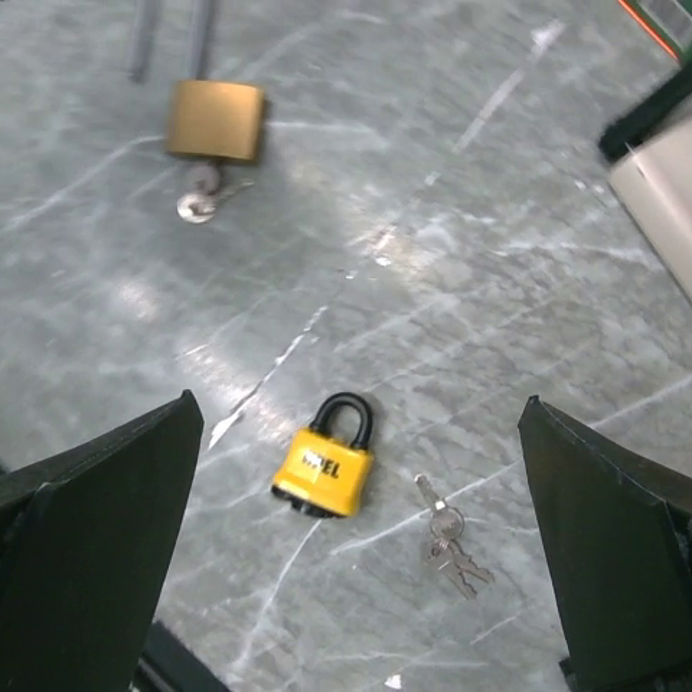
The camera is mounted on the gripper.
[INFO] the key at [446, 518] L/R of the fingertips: right
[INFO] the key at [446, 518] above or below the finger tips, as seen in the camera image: below
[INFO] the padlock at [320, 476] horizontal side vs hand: left
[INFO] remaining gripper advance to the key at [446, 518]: 5 cm
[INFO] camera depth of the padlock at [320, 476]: 31 cm
